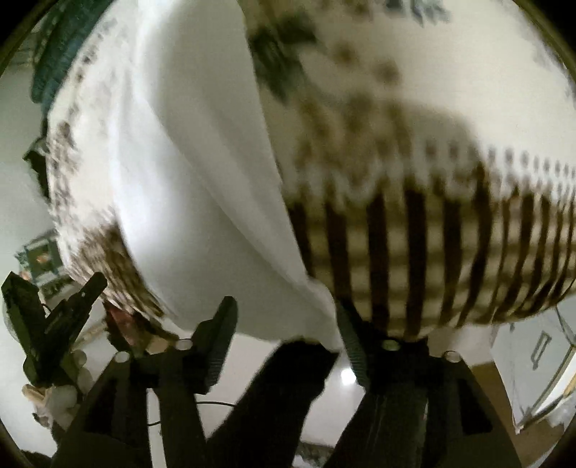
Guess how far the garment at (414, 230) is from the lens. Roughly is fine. 6 inches
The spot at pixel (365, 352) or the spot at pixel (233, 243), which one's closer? the spot at pixel (365, 352)
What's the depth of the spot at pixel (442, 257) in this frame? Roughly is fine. 6 inches
